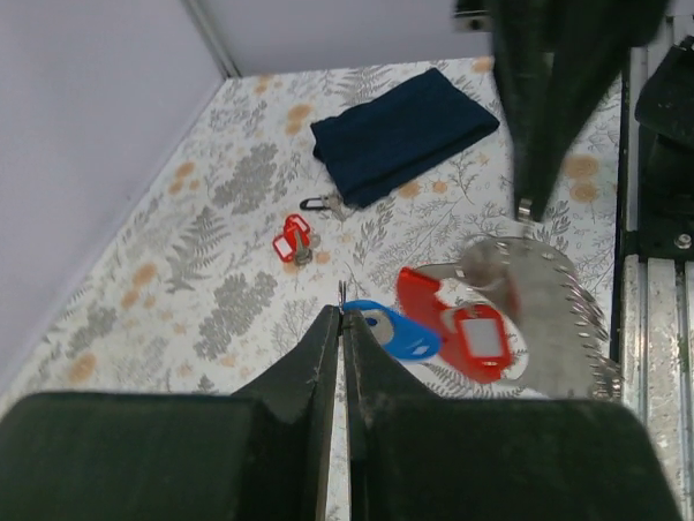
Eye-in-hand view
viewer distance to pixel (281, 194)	66cm
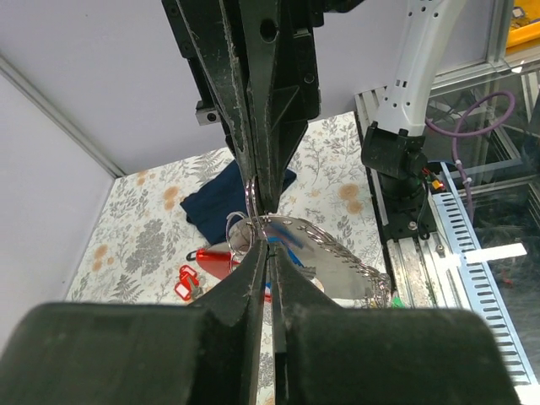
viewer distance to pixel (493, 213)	51cm
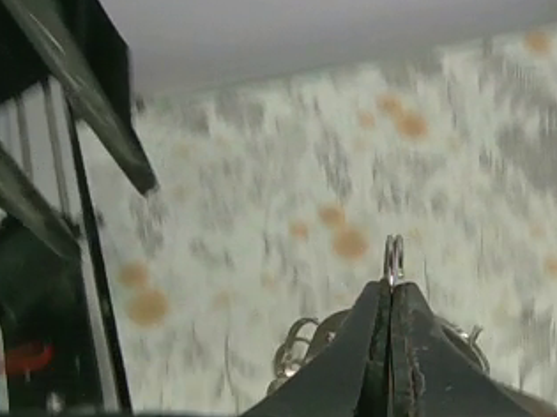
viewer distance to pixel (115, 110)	18cm
